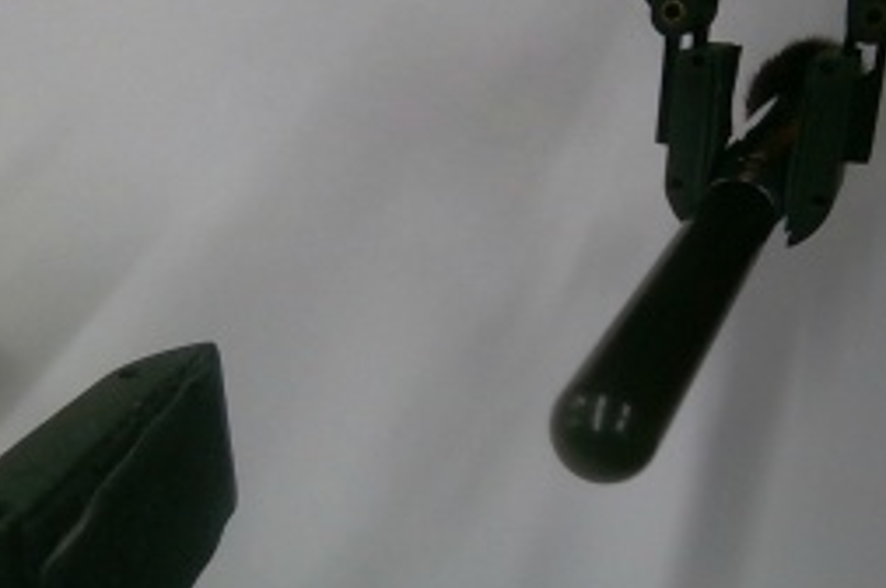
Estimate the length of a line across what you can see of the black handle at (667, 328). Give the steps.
Real size ~ 1.4 cm
Opposite edges: (629, 308), (706, 350)
Size in pixels = sqrt((706 - 629)**2 + (350 - 308)**2) = 88 px
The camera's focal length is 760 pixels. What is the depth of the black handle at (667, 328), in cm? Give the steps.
Distance = focal length * real size / size in pixels = 760 * 1.4 / 88 = 12.1 cm
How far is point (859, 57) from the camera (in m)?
0.148
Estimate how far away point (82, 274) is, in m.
0.263
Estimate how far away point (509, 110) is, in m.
0.313
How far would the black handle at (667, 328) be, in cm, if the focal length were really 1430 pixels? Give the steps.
Distance = focal length * real size / size in pixels = 1430 * 1.4 / 88 = 22.7 cm
